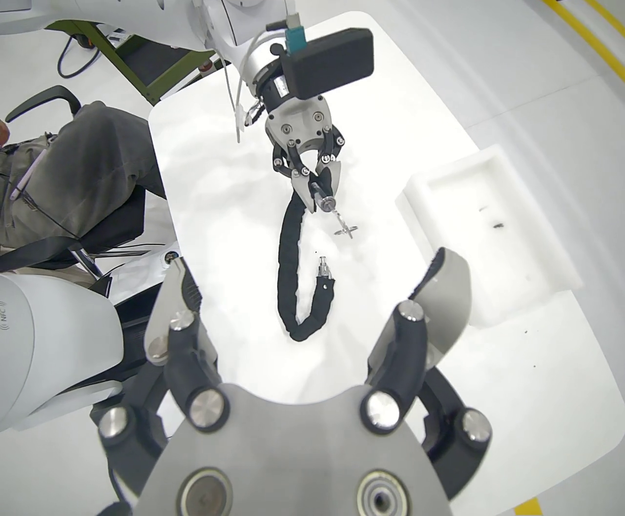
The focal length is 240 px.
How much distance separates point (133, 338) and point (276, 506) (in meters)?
0.895

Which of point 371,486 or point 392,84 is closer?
point 371,486

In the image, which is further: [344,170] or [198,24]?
[344,170]

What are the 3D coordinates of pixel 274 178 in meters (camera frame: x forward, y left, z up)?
(0.471, 0.064, 0.144)

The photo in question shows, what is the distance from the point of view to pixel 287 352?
39.9 cm

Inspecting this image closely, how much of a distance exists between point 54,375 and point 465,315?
0.483 meters

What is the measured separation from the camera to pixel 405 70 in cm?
48.0

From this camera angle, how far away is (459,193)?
0.395 m

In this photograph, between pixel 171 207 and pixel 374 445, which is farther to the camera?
pixel 171 207

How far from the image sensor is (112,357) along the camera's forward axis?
0.411 m

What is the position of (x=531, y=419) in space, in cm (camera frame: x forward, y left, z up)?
(31.9, -34.9, -26.1)

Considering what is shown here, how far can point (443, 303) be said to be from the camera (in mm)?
79

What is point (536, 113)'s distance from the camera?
102.3 centimetres

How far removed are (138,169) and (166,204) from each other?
689 millimetres

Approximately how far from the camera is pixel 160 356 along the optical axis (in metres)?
0.077

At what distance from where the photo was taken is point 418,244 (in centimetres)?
40.5

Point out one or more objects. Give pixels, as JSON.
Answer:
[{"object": "black cable", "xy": [287, 255]}]

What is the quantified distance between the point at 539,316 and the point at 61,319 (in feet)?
2.445
